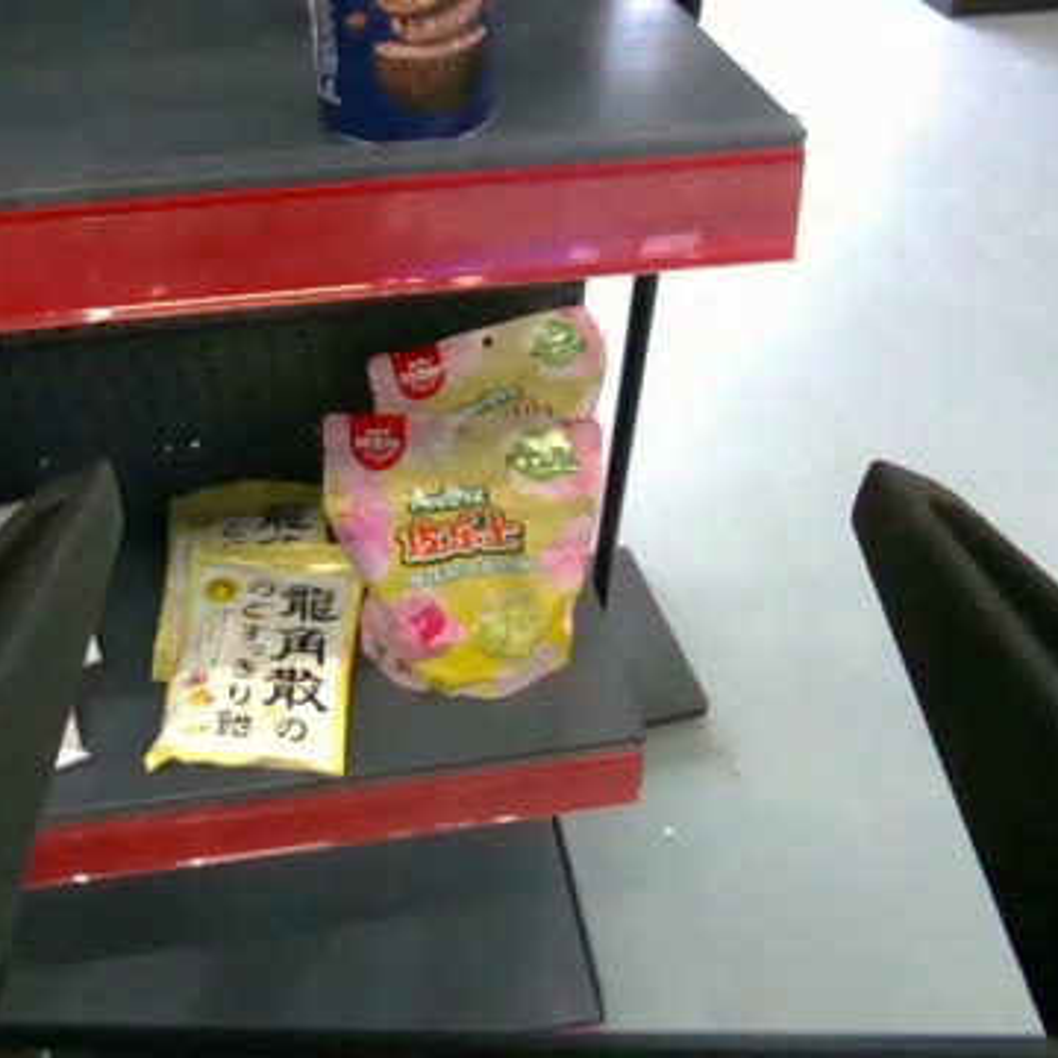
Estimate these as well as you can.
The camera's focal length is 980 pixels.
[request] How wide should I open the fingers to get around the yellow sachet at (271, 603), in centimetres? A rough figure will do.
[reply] About 12 centimetres.
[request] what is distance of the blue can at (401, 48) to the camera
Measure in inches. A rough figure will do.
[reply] Close to 13 inches.
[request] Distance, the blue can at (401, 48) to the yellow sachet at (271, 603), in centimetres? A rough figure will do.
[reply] Roughly 46 centimetres in a straight line.
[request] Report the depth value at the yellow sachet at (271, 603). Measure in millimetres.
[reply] Close to 723 millimetres.
